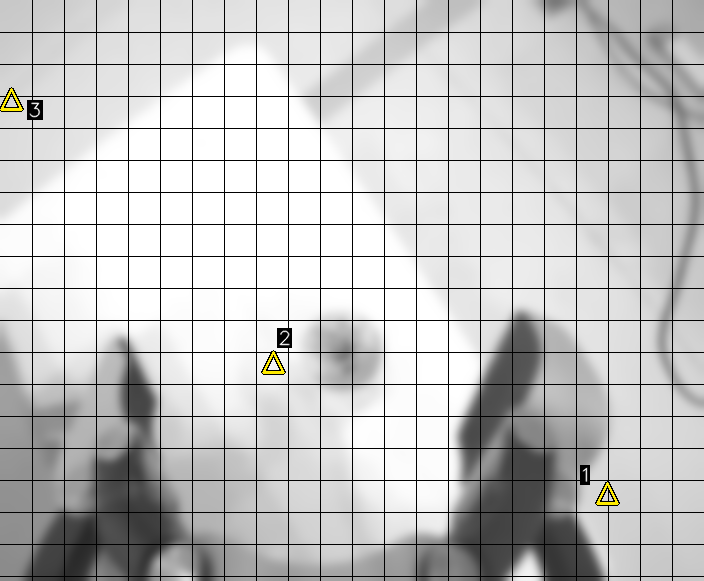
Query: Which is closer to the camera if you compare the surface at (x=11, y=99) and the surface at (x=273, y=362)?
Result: The surface at (x=273, y=362)
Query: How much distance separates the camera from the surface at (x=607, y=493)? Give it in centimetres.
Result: ~83.1cm
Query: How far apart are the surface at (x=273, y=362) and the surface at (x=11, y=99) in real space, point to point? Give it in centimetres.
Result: ~139.2cm
